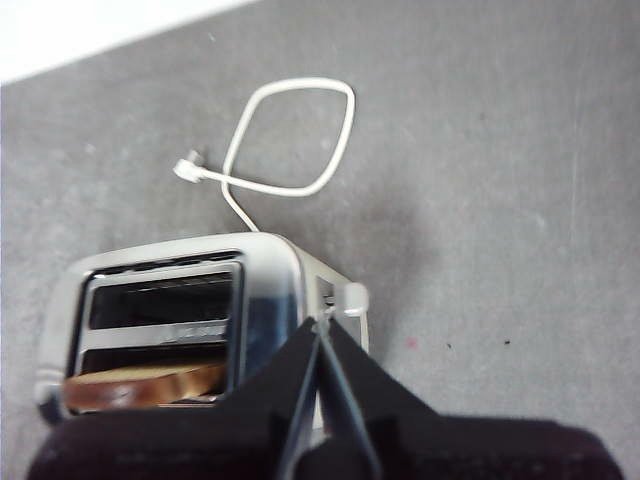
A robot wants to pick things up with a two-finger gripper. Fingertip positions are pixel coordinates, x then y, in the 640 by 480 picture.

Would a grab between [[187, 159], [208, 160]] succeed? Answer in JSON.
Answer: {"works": true}

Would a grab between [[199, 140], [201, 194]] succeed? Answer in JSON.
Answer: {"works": true}

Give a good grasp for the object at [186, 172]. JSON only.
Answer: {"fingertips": [[196, 147], [202, 187]]}

